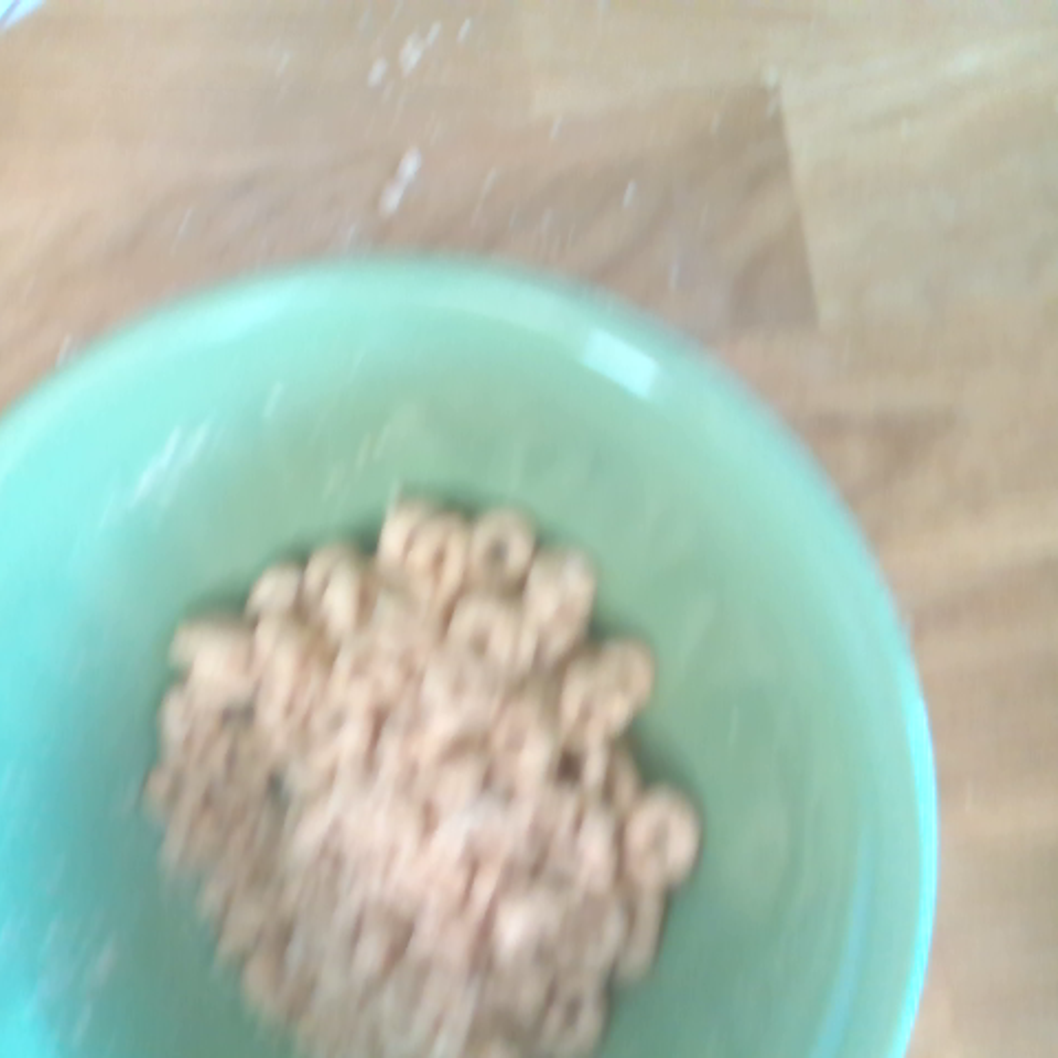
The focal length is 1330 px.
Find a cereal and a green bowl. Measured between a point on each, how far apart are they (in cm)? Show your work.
Cereal: pixel (430, 772), depth: about 22.3 cm
Green bowl: pixel (34, 728), depth: about 22.2 cm
Difference across the image: about 6.6 cm
Depth difference = 22.3 - 22.2 = 0.1 cm
Straight-line distance = sqrt(difference across the image^2 + depth difference^2) = sqrt(6.6^2 + 0.1^2) = 6.6 cm
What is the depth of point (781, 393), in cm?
25.7
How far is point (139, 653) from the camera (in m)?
0.236
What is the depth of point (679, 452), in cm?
19.7
